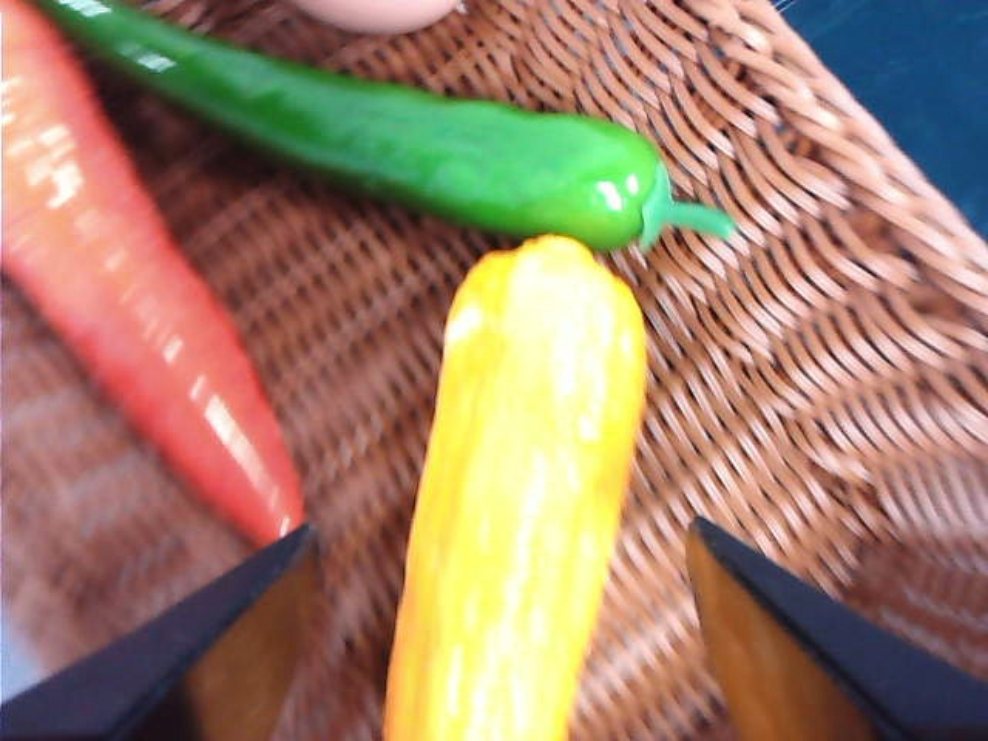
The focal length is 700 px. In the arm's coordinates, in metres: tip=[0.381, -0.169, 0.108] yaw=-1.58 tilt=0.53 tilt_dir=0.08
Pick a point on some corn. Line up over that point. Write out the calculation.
Corn: pixel (525, 494)
Spot straight below the gripper: (516, 533)
Gap right in the image ≈ 0.002 m
Gap up in the image ≈ 0.008 m
Image right, in the arm's axes = (cos(yaw), sin(yaw)) = (cos(-1.58), sin(-1.58)) = (-0.009, -1.000)
Image up, in the arm's axes = (-sin(yaw), cos(yaw)) = (1.000, -0.009)
Move = gap right · image right + gap up · image up = 0.002 · (-0.009, -1.000) + 0.008 · (1.000, -0.009) = (0.008, -0.002) m
Goal = tip + move = (0.381, -0.169) + (0.008, -0.002) = (0.389, -0.171) m
Distance to move = √(0.008² + (-0.002)²) = 0.008 m
Already lined up (within 0.02 m)? 0.008 < 0.02, so yes
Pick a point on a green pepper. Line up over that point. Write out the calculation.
Green pepper: pixel (433, 145)
Spot straight below the gripper: (516, 533)
Gap right in the image ≈ -0.020 m
Gap up in the image ≈ 0.094 m
Image right, in the arm's axes = (cos(yaw), sin(yaw)) = (cos(-1.58), sin(-1.58)) = (-0.009, -1.000)
Image up, in the arm's axes = (-sin(yaw), cos(yaw)) = (1.000, -0.009)
Move = gap right · image right + gap up · image up = -0.020 · (-0.009, -1.000) + 0.094 · (1.000, -0.009) = (0.094, 0.019) m
Goal = tip + move = (0.381, -0.169) + (0.094, 0.019) = (0.475, -0.150) m
Distance to move = √(0.094² + 0.019²) = 0.096 m
Already lined up (within 0.02 m)? 0.096 ≥ 0.02, so no
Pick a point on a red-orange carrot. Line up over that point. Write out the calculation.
Red-orange carrot: pixel (139, 311)
Spot straight below the gripper: (516, 533)
Gap right in the image ≈ -0.087 m
Gap up in the image ≈ 0.051 m
Image right, in the arm's axes = (cos(yaw), sin(yaw)) = (cos(-1.58), sin(-1.58)) = (-0.009, -1.000)
Image up, in the arm's axes = (-sin(yaw), cos(yaw)) = (1.000, -0.009)
Move = gap right · image right + gap up · image up = -0.087 · (-0.009, -1.000) + 0.051 · (1.000, -0.009) = (0.052, 0.087) m
Goal = tip + move = (0.381, -0.169) + (0.052, 0.087) = (0.433, -0.082) m
Distance to move = √(0.052² + 0.087²) = 0.101 m
Already lined up (within 0.02 m)? 0.101 ≥ 0.02, so no
